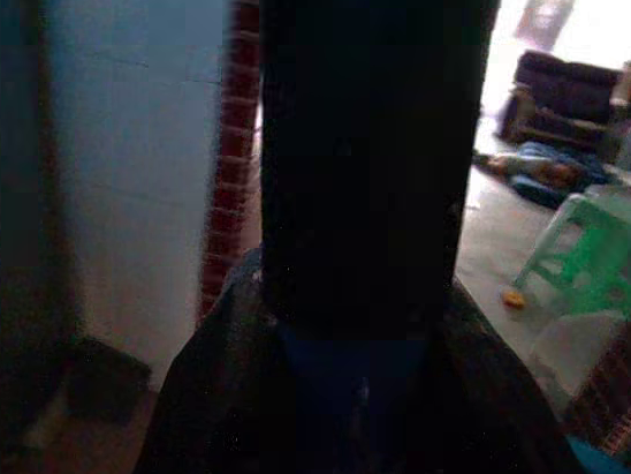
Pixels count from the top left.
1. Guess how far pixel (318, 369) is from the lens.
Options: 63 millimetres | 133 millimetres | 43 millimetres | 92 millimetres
63 millimetres
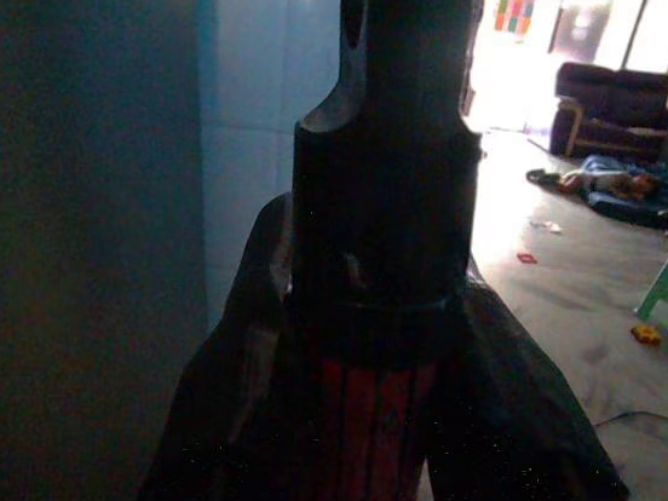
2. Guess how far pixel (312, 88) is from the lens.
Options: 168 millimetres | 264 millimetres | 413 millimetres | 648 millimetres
648 millimetres
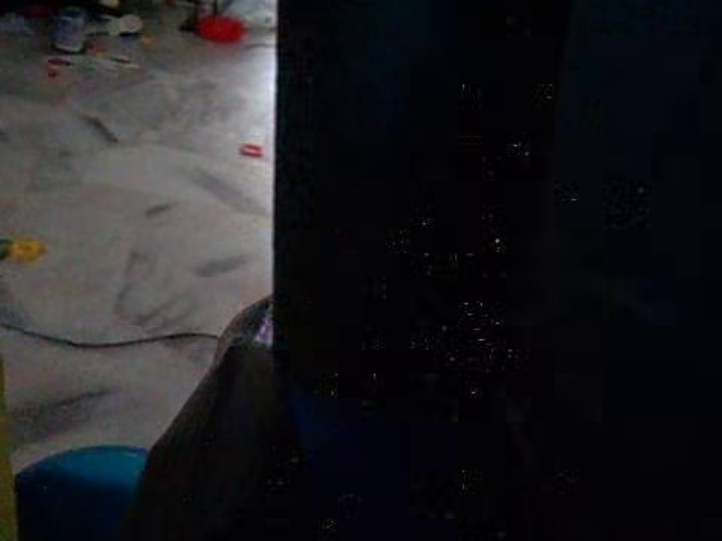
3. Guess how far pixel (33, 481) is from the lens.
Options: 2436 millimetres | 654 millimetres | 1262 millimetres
654 millimetres
